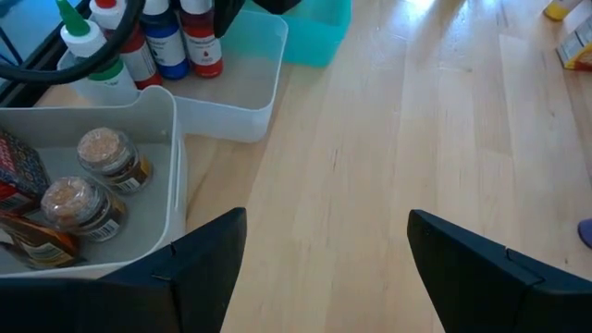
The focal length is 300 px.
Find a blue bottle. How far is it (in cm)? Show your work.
Position in the image: (159, 22)
Edges: (149, 44), (180, 33)
Size in pixels = √((180 − 149)² + (44 − 33)²) = 33 px
True size ≈ 3.2 cm
Depth = focal length × true size ÷ size in pixels = 300 × 3.2 ÷ 33 = 29.1 cm
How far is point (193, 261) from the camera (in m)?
0.07
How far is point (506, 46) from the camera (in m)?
0.45
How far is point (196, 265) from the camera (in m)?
0.07
